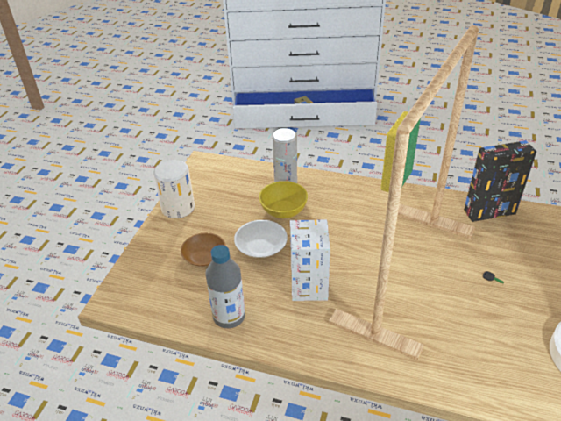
<question>From the camera, how far is the bowl at [283, 199]? Give it in m.</question>
<answer>The bowl at [283, 199] appears at a camera distance of 1.24 m.</answer>
<question>From the camera, how far is pixel [260, 6]? Give it in m.</question>
<answer>Pixel [260, 6] appears at a camera distance of 2.52 m.</answer>
<question>From the camera, how far is pixel [270, 163]? Give it in m.</question>
<answer>Pixel [270, 163] appears at a camera distance of 1.35 m.</answer>
<question>From the camera, how far is pixel [80, 353]? Give it in m.</question>
<answer>Pixel [80, 353] appears at a camera distance of 1.82 m.</answer>
<question>From the camera, how far is the can at [173, 189]? Give it in m.</question>
<answer>The can at [173, 189] appears at a camera distance of 1.15 m.</answer>
<question>From the camera, how far is pixel [269, 234]? Give it in m.</question>
<answer>Pixel [269, 234] appears at a camera distance of 1.16 m.</answer>
<question>Compare the depth of the bottle at [225, 288] and pixel [221, 159]; which is closer to the camera?</question>
<answer>In the depth comparison of the bottle at [225, 288] and pixel [221, 159], the closer one is the bottle at [225, 288].</answer>
<question>Say which is more distant from the camera: pixel [283, 216] or pixel [387, 146].</question>
<answer>For pixel [283, 216] versus pixel [387, 146], the deeper object is pixel [283, 216].</answer>
